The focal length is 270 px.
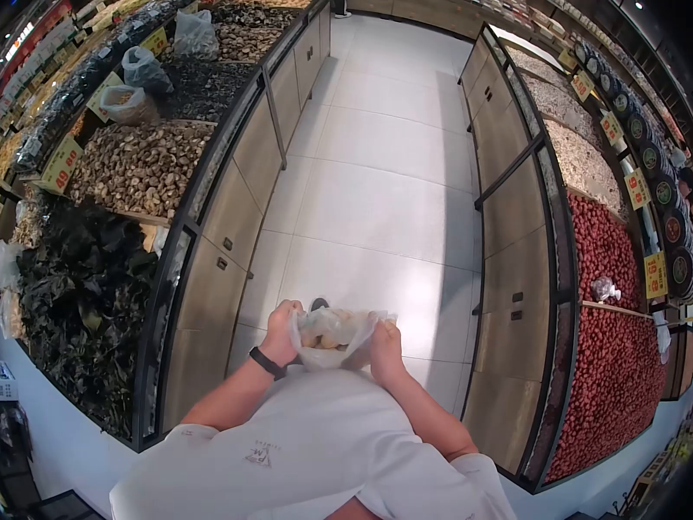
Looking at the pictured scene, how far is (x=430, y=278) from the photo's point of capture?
1.65m

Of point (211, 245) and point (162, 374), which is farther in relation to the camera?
point (211, 245)

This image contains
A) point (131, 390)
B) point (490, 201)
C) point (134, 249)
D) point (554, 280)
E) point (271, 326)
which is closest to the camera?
point (271, 326)

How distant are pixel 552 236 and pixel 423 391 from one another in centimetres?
100.9

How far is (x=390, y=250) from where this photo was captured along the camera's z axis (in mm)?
1694

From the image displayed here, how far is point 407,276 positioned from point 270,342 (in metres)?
1.32

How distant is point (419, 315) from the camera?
5.180ft

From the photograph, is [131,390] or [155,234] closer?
[131,390]

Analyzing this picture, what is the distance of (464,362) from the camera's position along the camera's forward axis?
4.871 feet

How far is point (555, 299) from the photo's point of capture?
848mm

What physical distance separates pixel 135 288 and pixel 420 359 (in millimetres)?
1446

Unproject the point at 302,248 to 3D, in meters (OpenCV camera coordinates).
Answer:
(-0.272, -0.071, 1.632)

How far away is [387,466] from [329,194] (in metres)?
1.67

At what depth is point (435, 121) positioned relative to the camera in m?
2.03

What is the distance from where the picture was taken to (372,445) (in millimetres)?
264

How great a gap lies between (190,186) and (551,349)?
1.46 metres

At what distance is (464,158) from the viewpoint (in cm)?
191.6

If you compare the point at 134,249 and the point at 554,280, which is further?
the point at 554,280

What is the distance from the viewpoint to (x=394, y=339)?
44.9 cm

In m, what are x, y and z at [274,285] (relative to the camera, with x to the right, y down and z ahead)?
(-0.433, 0.152, 1.558)

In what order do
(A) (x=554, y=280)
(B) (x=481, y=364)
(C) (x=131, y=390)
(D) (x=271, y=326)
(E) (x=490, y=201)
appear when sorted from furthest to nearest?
(E) (x=490, y=201) > (B) (x=481, y=364) > (A) (x=554, y=280) > (C) (x=131, y=390) > (D) (x=271, y=326)

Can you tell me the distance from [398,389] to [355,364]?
135 mm

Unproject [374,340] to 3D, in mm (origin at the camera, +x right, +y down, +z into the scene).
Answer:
(50, 138, 447)
